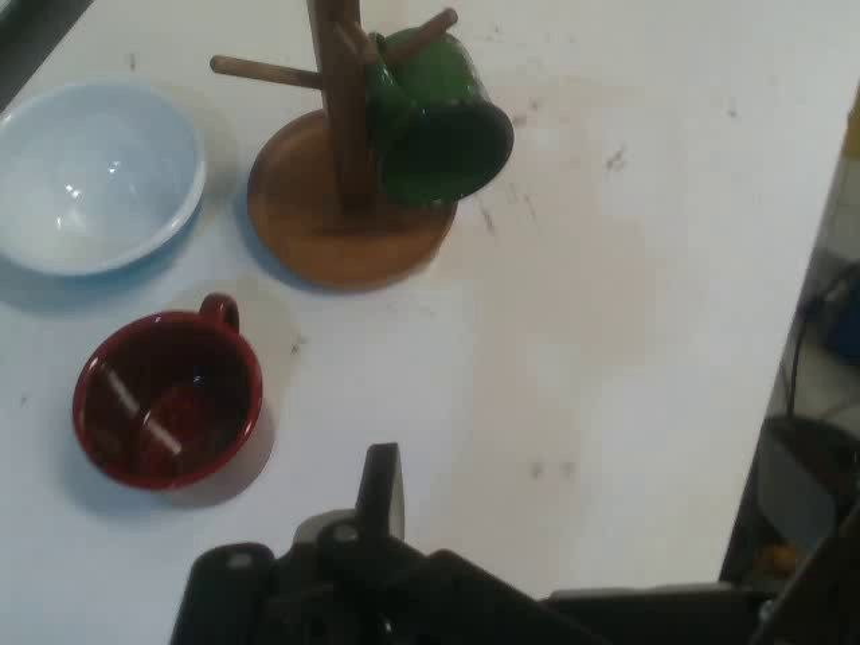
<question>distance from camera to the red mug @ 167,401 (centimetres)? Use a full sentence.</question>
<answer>The red mug @ 167,401 lies at roughly 51.8 centimetres from the camera.</answer>
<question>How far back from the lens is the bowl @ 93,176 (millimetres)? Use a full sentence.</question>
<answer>Looking through the camera, the bowl @ 93,176 is about 571 millimetres away.</answer>
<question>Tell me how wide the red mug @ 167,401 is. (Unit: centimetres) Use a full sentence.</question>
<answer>In reality, the red mug @ 167,401 is 10.1 centimetres wide.</answer>
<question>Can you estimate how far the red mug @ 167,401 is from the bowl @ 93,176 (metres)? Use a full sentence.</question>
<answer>The actual distance between the bowl @ 93,176 and the red mug @ 167,401 is close to 0.175 metres.</answer>
